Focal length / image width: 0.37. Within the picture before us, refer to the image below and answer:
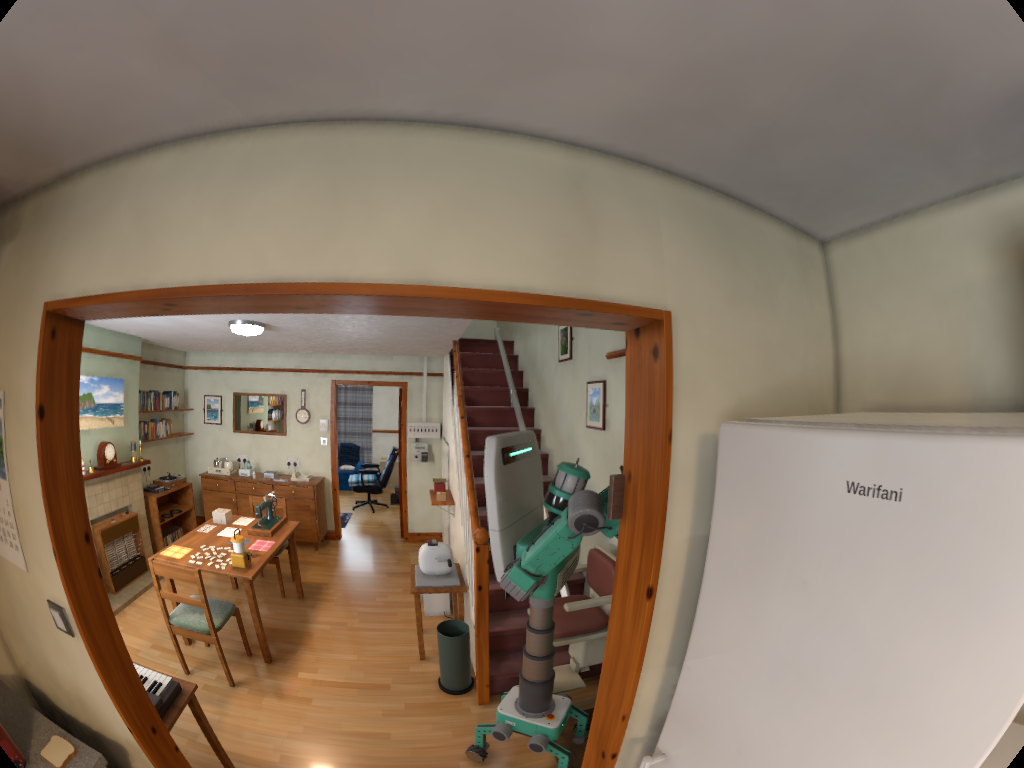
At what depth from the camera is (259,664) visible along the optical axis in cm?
165.8

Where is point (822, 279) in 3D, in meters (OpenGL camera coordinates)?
(0.940, 0.316, -0.841)

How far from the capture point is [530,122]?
22.63 inches

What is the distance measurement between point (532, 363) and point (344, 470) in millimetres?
4816

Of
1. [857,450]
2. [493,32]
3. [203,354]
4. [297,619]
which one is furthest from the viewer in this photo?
[203,354]

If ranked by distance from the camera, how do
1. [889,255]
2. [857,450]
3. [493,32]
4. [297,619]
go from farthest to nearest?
[297,619] > [889,255] > [493,32] > [857,450]

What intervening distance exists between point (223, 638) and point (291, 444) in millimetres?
2683

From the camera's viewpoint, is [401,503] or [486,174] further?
[401,503]

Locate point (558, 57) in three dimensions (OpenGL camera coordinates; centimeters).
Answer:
(6.9, 48.3, -40.9)

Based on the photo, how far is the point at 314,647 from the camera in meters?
2.033

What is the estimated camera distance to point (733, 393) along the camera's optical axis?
2.333 ft

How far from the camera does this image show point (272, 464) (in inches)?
159.46

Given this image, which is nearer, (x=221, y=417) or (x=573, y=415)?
(x=573, y=415)

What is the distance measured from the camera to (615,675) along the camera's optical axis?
693 millimetres

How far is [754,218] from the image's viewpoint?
2.508 ft

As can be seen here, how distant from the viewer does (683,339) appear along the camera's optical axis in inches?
26.76

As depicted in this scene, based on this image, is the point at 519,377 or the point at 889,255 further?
the point at 519,377

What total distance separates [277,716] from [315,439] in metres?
3.380

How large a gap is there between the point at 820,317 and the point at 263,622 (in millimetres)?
3832

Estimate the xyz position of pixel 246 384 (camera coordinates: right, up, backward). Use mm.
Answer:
(-3385, -6, -3996)

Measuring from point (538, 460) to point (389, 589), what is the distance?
261.1cm

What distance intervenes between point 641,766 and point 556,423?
8.962 feet

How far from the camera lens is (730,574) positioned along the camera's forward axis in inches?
19.45
